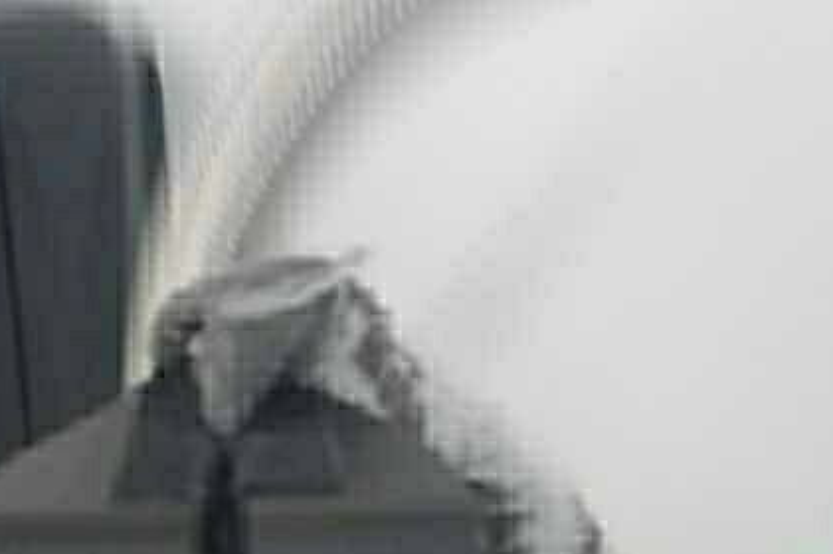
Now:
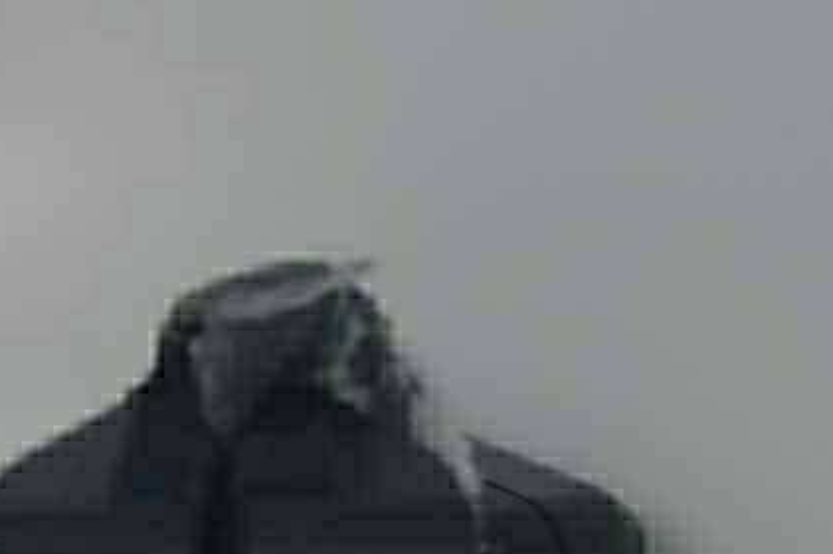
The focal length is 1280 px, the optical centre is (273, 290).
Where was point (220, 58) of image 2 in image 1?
out of view
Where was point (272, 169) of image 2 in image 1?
out of view
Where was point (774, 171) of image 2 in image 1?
out of view
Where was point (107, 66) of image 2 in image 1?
out of view
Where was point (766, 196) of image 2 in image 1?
out of view
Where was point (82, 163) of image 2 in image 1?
out of view
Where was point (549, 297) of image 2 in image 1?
out of view
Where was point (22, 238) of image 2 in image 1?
out of view
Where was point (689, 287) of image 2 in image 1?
out of view
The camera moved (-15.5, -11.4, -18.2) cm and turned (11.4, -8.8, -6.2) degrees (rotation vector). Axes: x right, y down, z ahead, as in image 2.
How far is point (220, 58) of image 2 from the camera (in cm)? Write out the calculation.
Same point in image 1: out of view, so can't triangulate
Estimated depth ≈ 92.9 cm
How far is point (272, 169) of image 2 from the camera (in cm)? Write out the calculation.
Same point in image 1: out of view, so can't triangulate
Estimated depth ≈ 89.0 cm
